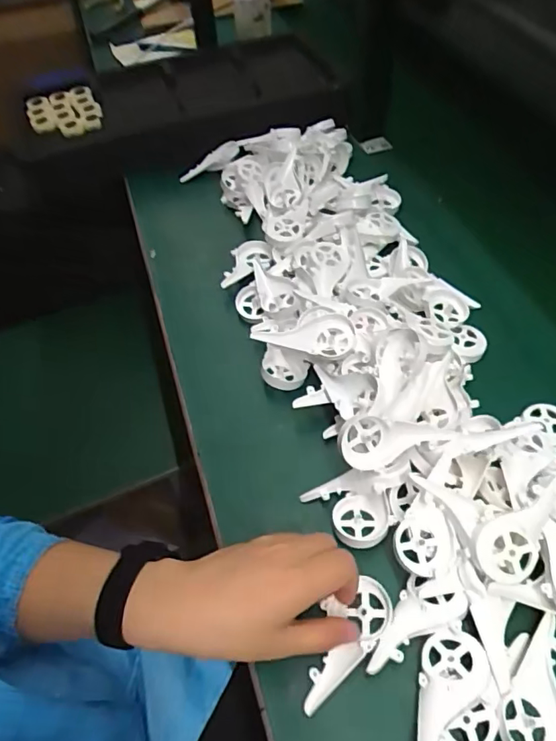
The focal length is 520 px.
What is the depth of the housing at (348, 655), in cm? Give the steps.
Edges: (392, 606), (304, 701)
Physical span ≈ 9.3 cm
Span in pixels = √((392 - 304)² + (701 - 606)²) = 129 px
Depth = focal length × physical span / span in pixels = 520 × 9.3 / 129 = 37.5 cm
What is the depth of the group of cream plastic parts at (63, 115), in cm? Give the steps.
Edges: (28, 122), (100, 105)
Physical span ≈ 11.2 cm
Span in pixels = √((100 - 28)² + (122 - 105)²) = 74 px
Depth = focal length × physical span / span in pixels = 520 × 11.2 / 74 = 78.7 cm
